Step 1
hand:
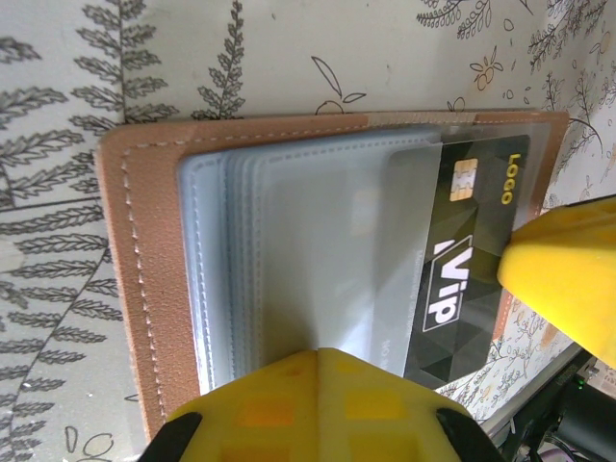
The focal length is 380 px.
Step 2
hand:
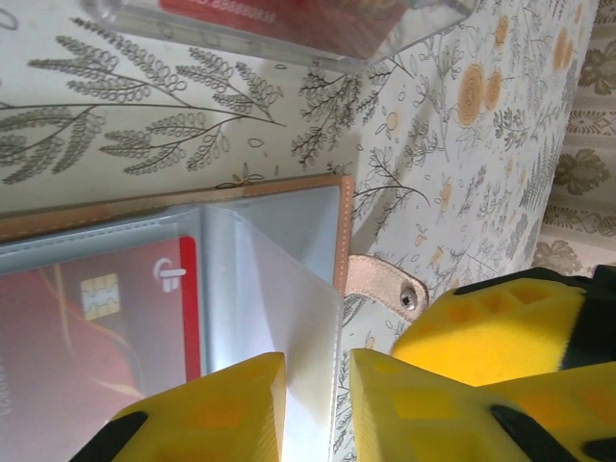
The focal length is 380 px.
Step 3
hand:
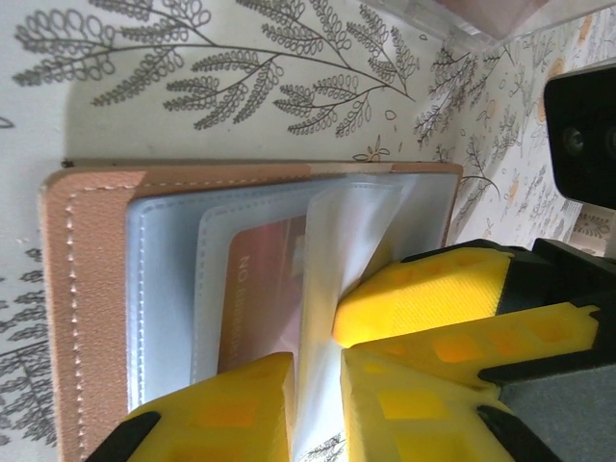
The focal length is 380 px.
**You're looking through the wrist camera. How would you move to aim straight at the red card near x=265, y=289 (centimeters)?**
I'd say 1.4 centimetres left and 1.5 centimetres up.

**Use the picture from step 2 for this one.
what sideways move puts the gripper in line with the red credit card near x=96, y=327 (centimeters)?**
My estimate is 5.6 centimetres left.

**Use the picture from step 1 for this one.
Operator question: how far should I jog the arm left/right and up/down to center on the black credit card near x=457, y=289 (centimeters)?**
That's 4.4 centimetres right and 0.4 centimetres up.

